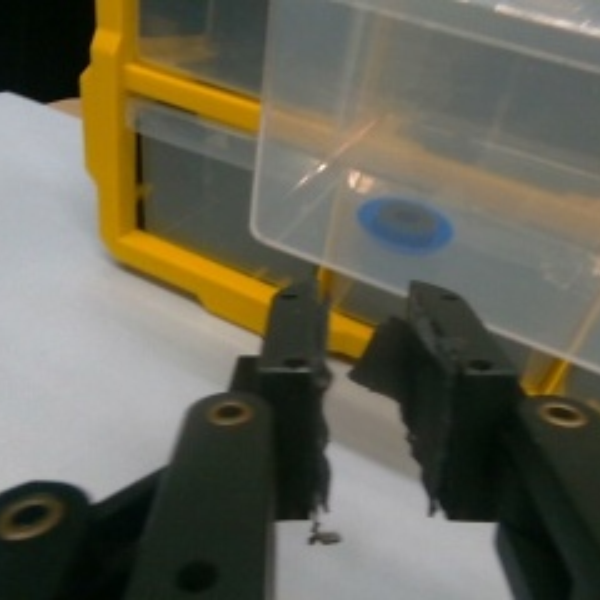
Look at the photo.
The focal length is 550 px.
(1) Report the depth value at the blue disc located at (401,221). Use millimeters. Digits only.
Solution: 142
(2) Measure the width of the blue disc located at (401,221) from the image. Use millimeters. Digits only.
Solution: 13
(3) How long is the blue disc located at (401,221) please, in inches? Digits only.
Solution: 1
